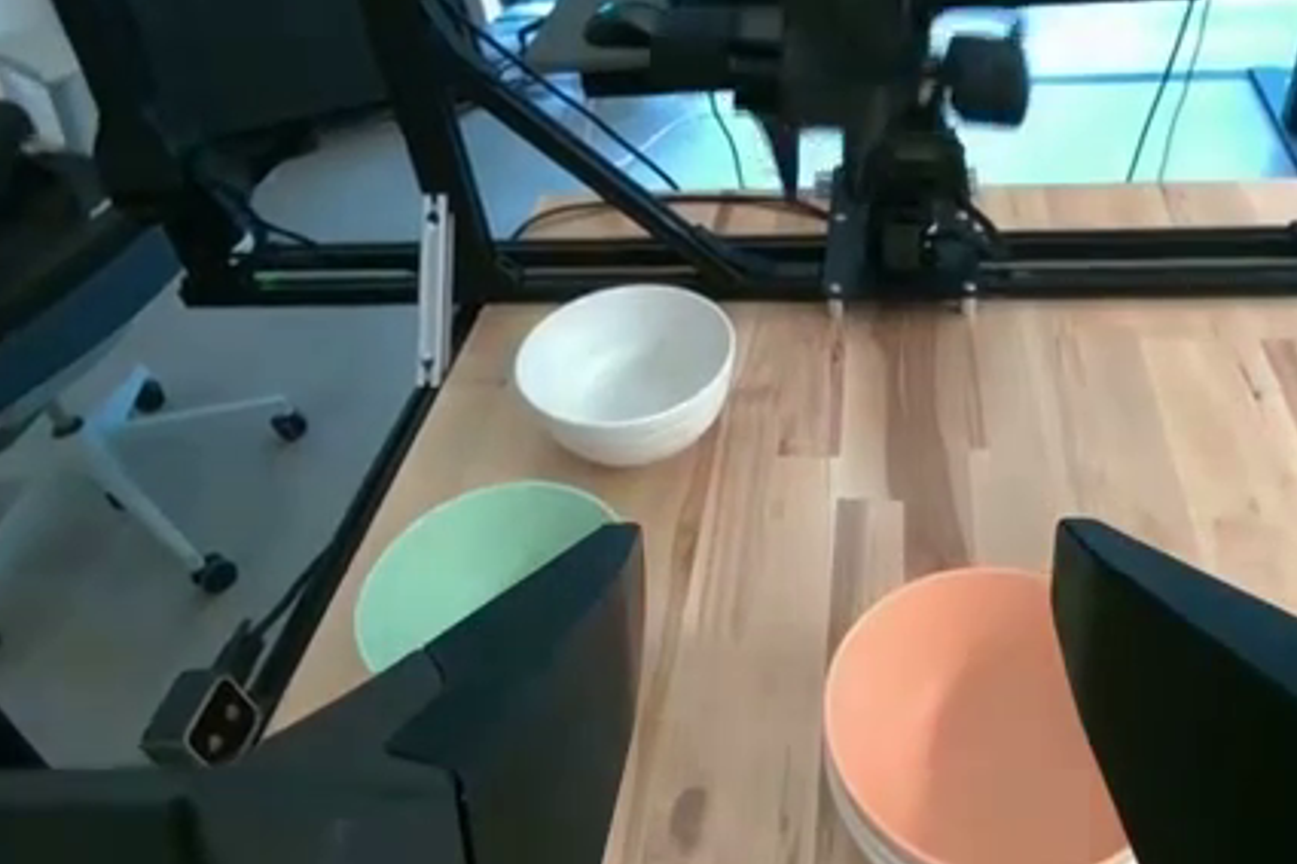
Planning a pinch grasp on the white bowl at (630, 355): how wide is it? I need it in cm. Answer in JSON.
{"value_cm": 14.7}
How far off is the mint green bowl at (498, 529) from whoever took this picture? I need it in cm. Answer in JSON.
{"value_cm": 59.3}
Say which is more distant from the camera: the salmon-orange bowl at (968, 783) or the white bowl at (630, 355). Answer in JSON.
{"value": "white bowl"}
